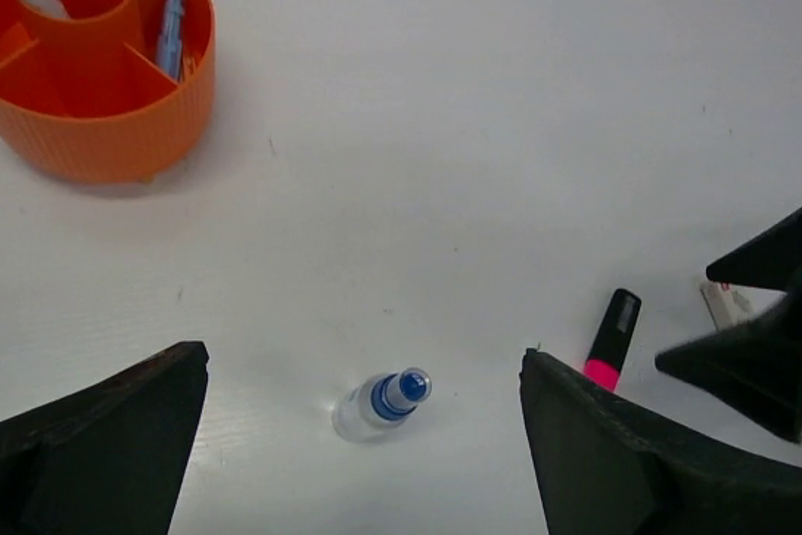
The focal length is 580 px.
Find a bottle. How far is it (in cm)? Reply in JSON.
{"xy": [388, 398], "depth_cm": 28.7}
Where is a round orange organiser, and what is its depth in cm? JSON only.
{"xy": [74, 90], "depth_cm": 34.8}
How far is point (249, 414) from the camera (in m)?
0.373
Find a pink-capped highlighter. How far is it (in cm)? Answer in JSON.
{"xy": [614, 336], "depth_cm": 44.5}
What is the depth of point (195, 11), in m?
0.374
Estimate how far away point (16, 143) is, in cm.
33.8
